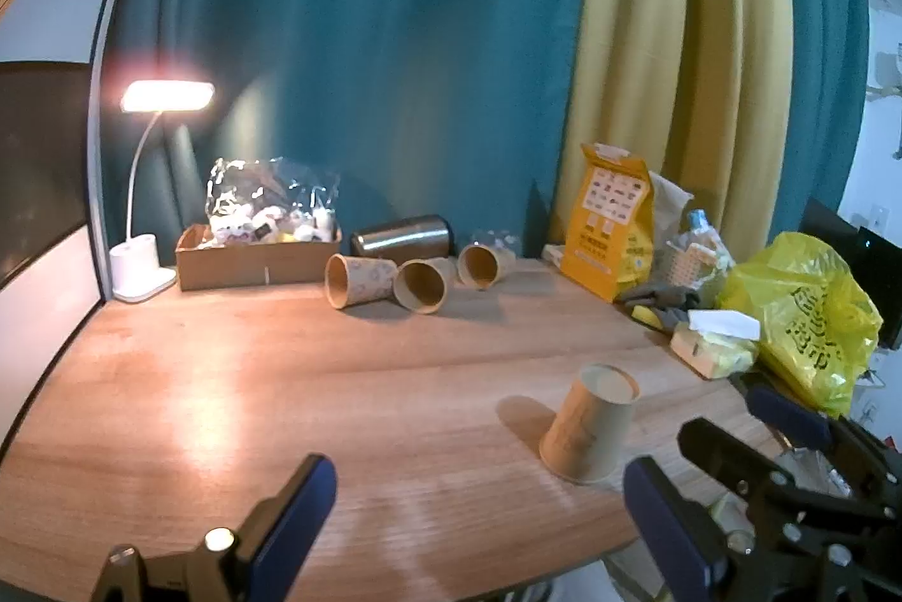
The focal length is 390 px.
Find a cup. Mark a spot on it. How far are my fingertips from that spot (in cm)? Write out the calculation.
Where the fingertips would meet: pixel (477, 460), depth ≈ 13.1 cm
Cup: pixel (582, 445), depth ≈ 29.1 cm
Forward = object depth − fingertip depth = 29.1 − 13.1 = 16.0 cm
Right of the fingertips ≈ 8.1 cm
Down from the fingertips ≈ 3.3 cm
Straight-line distance = √(forward² + right² + down²) = √(16.0² + 8.1² + 3.3²) = 18.2 cm
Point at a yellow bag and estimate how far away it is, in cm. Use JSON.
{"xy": [770, 284], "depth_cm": 48.4}
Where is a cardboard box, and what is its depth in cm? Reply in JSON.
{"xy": [257, 264], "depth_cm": 48.6}
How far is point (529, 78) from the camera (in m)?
0.577
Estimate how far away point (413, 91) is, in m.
0.530
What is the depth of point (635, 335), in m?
0.557
